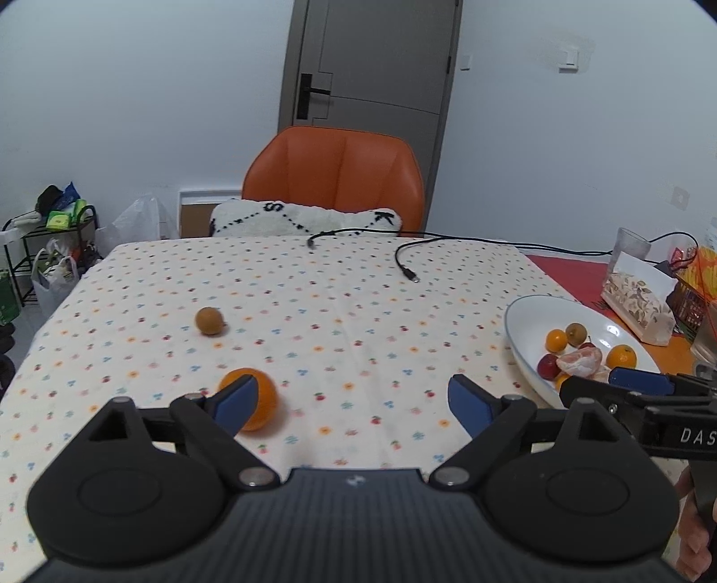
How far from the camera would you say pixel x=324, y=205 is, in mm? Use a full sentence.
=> Along the camera's viewing axis, pixel x=324, y=205 is 888 millimeters out.
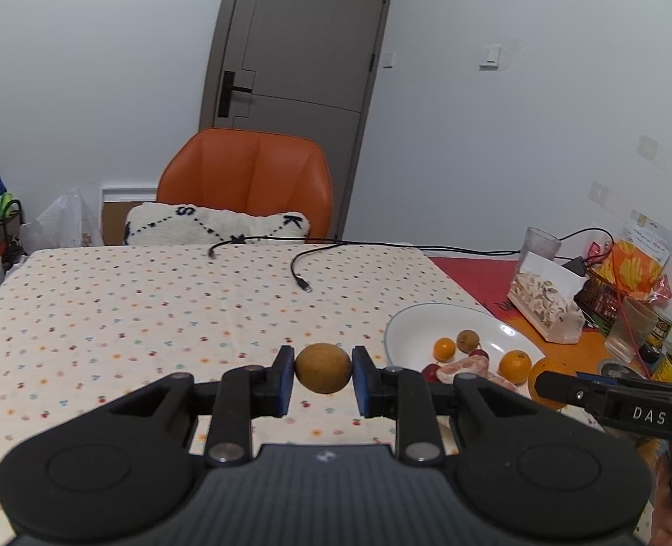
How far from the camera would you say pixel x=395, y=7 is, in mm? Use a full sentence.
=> Along the camera's viewing axis, pixel x=395, y=7 is 1397 millimeters out.
